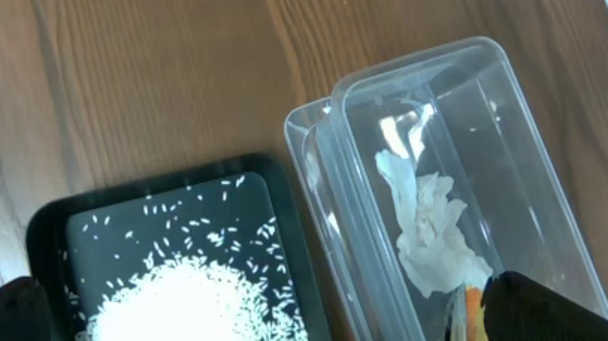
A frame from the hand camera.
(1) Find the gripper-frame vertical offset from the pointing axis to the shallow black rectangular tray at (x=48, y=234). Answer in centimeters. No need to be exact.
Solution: down 16 cm
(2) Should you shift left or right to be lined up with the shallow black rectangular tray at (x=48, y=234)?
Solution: left
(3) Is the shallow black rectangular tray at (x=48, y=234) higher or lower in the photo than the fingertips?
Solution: higher
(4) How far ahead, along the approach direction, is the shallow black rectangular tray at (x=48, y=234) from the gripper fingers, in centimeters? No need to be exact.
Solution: 22 cm
